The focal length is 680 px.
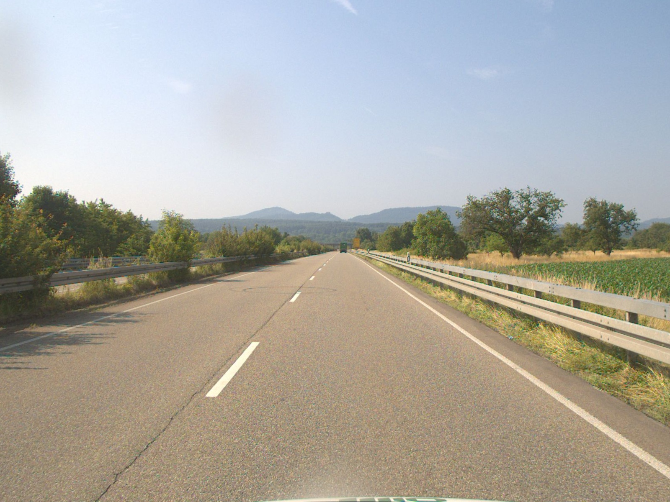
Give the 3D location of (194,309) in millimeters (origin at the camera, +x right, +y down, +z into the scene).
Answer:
(-3393, 1348, 16459)

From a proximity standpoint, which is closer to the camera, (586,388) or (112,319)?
(586,388)

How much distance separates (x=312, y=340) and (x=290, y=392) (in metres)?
3.98

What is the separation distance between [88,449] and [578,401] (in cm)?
467

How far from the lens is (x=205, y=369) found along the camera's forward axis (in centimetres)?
858

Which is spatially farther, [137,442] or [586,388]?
[586,388]

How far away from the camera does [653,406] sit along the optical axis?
22.9ft

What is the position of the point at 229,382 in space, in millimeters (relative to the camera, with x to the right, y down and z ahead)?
(-1195, 1423, 7729)

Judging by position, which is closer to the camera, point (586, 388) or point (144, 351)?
point (586, 388)

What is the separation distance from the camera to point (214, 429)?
5.83m

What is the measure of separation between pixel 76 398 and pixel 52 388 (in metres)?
0.78

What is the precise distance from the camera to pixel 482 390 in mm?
7317

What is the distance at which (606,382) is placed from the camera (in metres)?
7.91

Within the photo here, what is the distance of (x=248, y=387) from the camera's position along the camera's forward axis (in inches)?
294

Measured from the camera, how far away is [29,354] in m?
9.65

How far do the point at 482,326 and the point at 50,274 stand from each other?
969 centimetres

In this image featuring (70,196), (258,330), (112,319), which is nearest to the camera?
(258,330)

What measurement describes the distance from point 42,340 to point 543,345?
8.17 metres

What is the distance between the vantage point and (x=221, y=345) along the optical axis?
417 inches

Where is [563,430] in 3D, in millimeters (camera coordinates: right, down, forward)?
(1962, 1469, 5756)

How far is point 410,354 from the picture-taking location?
976cm

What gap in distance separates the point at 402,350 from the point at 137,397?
4.38m

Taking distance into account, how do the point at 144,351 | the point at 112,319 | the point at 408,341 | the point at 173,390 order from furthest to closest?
the point at 112,319, the point at 408,341, the point at 144,351, the point at 173,390
